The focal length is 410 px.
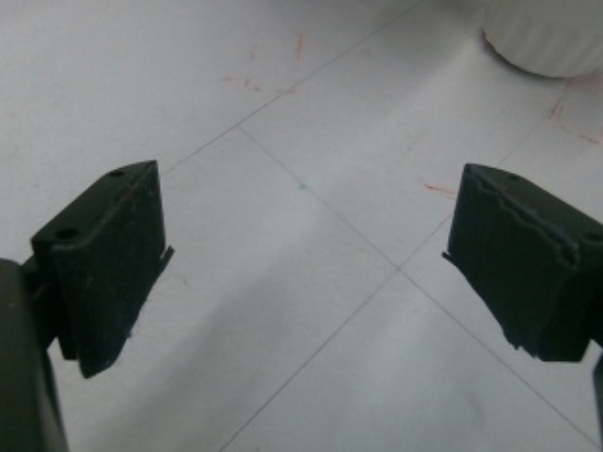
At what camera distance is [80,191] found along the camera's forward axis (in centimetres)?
15.8

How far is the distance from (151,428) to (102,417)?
1.6 centimetres

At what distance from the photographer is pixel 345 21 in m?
0.219

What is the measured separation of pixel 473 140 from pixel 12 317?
7.26 inches

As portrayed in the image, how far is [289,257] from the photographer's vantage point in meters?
0.153

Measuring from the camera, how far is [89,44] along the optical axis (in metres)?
0.197

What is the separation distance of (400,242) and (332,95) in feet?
0.260

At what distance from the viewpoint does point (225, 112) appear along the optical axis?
0.602 ft

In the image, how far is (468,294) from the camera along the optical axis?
153mm

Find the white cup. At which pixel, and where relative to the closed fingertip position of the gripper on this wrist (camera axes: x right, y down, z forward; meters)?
(564,36), offset (0.116, -0.079, 0.077)

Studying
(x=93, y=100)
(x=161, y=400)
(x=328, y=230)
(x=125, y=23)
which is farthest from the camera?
(x=125, y=23)

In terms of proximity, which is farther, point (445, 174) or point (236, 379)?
point (445, 174)

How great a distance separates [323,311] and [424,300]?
38 mm

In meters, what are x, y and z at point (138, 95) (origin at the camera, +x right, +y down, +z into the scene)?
(-0.075, -0.060, 0.184)

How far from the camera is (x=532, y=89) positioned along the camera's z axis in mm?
206

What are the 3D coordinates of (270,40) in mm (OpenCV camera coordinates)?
(-16, -95, 208)

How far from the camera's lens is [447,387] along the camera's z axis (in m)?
0.137

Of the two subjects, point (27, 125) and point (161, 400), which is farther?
point (27, 125)
